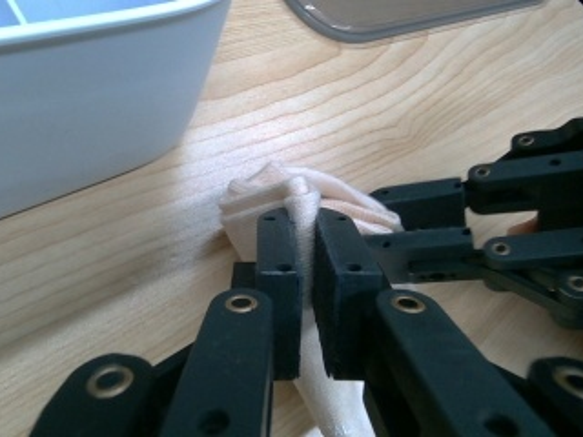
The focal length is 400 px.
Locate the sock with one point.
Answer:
[268,186]

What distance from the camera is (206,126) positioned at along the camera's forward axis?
0.570 ft

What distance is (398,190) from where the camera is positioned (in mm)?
162

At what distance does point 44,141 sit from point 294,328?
8.2cm

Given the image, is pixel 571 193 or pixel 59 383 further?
pixel 571 193

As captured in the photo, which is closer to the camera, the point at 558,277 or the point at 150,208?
the point at 558,277

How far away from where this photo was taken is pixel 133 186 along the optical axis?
0.15m

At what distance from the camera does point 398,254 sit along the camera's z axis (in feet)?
0.45

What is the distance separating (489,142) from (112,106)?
225 millimetres

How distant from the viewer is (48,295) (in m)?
0.12

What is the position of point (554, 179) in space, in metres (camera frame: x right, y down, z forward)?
(0.094, -0.014, 0.148)

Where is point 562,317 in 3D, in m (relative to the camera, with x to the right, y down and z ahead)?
(0.082, 0.030, 0.126)

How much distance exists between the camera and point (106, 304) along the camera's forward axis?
0.418 feet

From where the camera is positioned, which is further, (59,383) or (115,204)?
(115,204)

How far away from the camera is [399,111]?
230 millimetres

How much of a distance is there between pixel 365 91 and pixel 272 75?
56mm

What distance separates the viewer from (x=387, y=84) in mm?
237

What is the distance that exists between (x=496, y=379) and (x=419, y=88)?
0.23 m
